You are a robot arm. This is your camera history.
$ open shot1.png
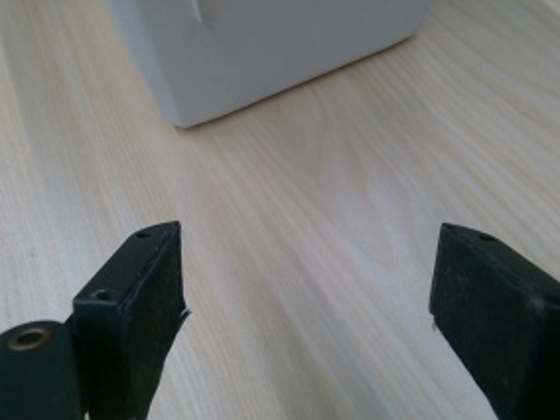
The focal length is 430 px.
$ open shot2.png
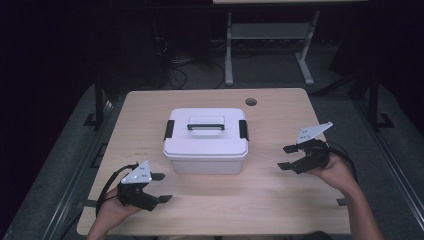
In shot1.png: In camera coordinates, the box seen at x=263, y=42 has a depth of 19.5 centimeters.
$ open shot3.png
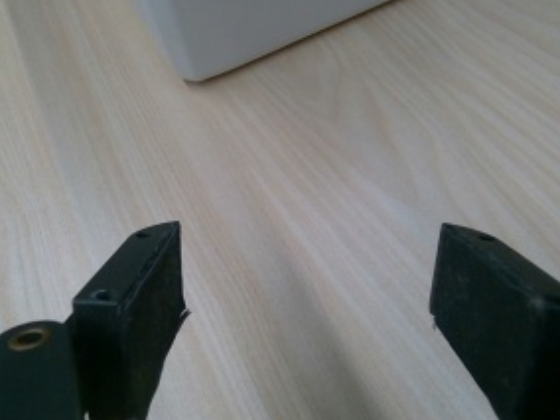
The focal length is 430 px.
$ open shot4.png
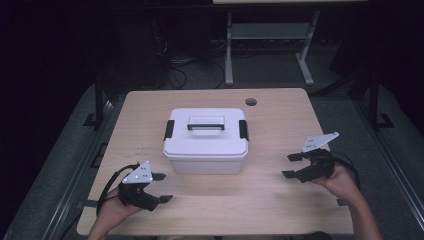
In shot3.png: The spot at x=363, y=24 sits 23.6 centimeters from the camera.
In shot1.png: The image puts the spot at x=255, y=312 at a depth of 18.2 centimeters.
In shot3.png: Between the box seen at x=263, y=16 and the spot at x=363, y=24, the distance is 6.5 centimeters.
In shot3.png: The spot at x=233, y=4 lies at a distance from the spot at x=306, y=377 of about 15.7 centimeters.
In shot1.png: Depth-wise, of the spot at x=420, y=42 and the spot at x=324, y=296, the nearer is the spot at x=324, y=296.
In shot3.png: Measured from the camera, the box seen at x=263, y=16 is 20.1 centimeters away.
